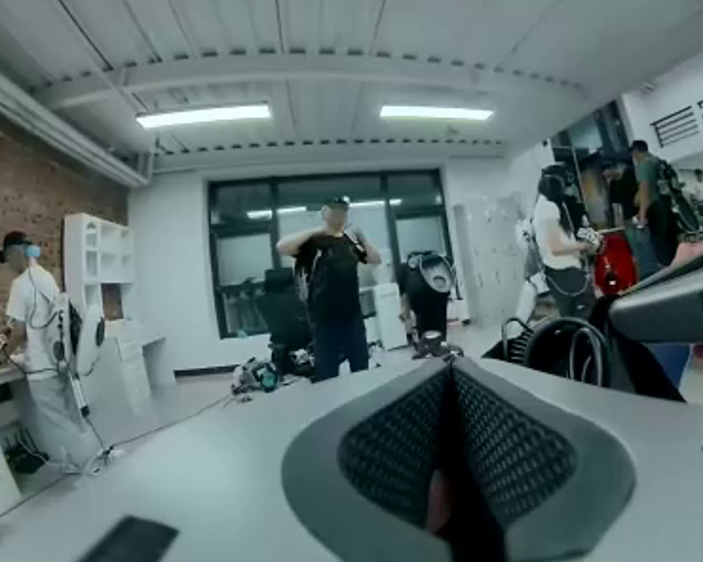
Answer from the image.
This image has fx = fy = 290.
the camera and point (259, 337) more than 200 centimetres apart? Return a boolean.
True
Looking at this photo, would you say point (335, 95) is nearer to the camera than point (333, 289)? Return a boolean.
False
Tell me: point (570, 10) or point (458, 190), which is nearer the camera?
Point (570, 10)
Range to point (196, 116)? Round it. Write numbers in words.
Two hundred twenty centimetres
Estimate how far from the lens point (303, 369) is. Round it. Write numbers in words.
Two hundred thirty-two centimetres
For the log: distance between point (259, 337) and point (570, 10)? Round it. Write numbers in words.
Four hundred seventy-six centimetres
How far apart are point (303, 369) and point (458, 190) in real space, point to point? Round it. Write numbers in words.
Three hundred seventeen centimetres
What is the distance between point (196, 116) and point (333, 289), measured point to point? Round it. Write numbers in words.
One hundred eighty-eight centimetres
